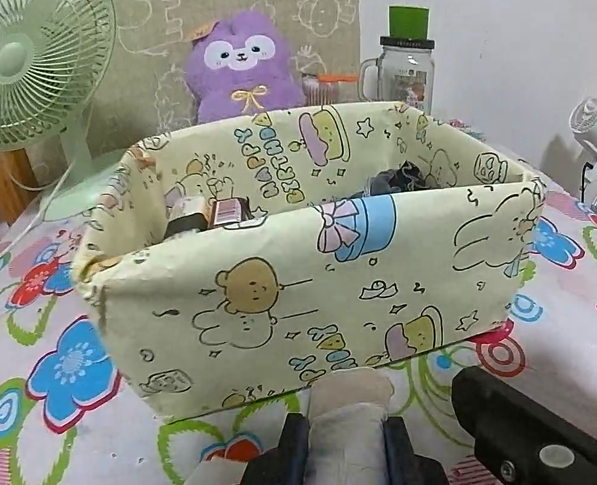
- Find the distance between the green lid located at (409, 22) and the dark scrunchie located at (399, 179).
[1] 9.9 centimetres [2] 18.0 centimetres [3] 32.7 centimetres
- [3]
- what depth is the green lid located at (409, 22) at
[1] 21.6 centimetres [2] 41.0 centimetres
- [2]
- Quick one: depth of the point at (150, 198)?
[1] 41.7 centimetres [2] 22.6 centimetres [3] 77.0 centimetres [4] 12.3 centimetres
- [2]
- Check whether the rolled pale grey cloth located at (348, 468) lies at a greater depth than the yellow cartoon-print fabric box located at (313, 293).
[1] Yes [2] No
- [2]
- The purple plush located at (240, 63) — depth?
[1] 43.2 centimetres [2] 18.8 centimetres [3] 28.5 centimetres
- [1]
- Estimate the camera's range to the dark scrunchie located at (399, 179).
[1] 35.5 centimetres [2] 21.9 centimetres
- [2]
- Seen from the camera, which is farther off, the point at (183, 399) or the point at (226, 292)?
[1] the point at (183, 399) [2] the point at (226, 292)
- [1]
